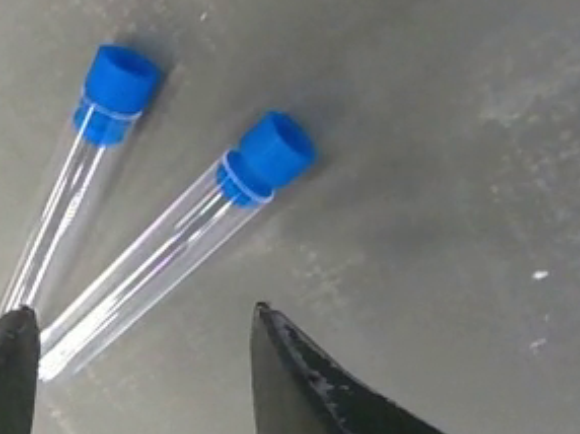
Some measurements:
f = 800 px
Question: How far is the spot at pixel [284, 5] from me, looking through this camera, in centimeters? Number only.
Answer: 14.7

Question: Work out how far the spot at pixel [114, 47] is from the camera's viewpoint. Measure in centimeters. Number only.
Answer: 15.0

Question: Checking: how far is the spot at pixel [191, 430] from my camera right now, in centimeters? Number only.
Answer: 19.4

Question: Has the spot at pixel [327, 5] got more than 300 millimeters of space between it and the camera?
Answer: no

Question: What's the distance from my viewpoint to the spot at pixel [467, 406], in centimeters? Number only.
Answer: 18.0

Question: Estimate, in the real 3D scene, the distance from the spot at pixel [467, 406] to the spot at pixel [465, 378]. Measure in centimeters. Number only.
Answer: 0.7

